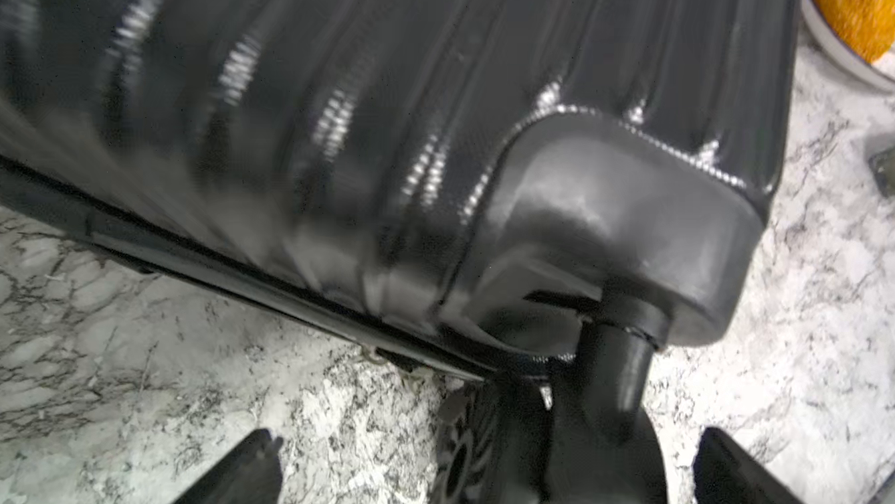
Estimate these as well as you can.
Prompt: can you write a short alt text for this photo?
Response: a close-up of a shiny black ribbed case with a wheel at its corner, on a marbled surface.

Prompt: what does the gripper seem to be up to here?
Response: reaching toward the wheel

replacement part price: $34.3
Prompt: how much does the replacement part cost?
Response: the replacement part costs $34.3.

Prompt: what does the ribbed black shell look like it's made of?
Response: it looks like it's made of hard, glossy plastic.

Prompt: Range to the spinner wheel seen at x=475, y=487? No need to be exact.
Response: approximately 10 centimeters

